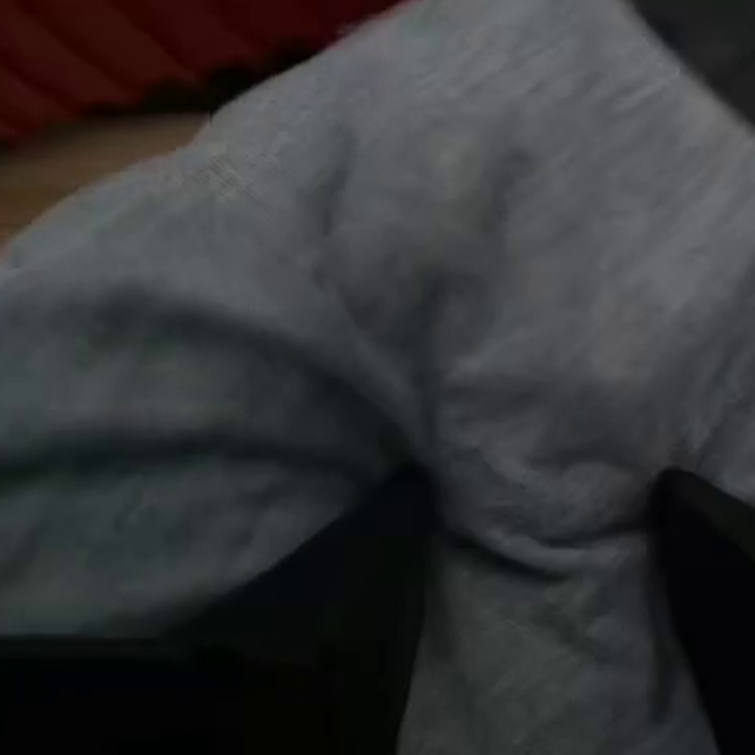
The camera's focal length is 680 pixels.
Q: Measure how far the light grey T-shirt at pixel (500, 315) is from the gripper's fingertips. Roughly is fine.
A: 1 in.
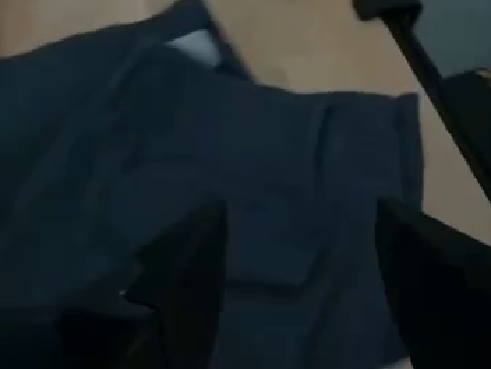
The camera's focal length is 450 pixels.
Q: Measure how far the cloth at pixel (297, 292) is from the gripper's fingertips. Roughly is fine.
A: 6 in.
